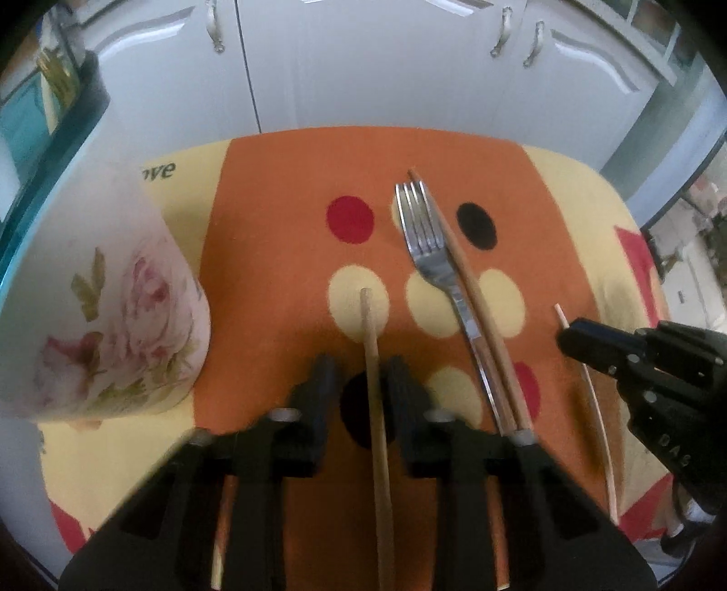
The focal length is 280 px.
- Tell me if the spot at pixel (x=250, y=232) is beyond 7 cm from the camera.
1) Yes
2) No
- 1)
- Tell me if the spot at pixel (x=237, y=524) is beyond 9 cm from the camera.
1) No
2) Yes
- 1)
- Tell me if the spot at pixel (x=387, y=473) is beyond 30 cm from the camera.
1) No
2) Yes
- 1)
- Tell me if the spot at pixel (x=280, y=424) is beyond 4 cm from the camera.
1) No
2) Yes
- 2)
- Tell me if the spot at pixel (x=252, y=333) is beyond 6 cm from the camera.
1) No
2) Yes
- 2)
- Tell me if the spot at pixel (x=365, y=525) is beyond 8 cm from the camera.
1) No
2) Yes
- 2)
